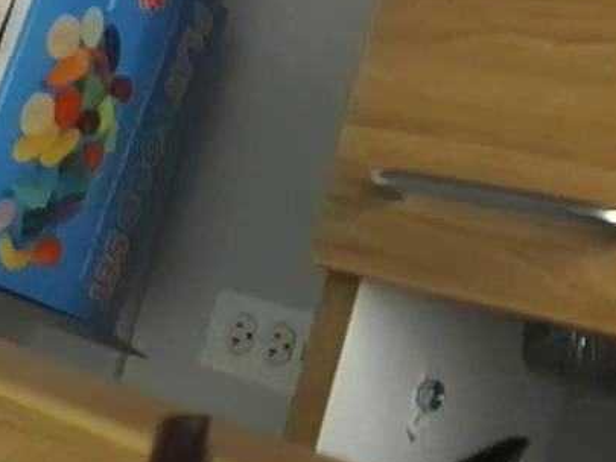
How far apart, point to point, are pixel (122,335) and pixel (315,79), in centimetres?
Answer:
Somewhere around 26.8 cm.
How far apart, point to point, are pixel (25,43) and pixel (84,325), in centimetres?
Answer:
Somewhere around 22.8 cm.
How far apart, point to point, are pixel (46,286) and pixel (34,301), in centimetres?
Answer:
Somewhere around 1.4 cm.
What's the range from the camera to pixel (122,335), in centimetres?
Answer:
Somewhere near 94.3 cm.
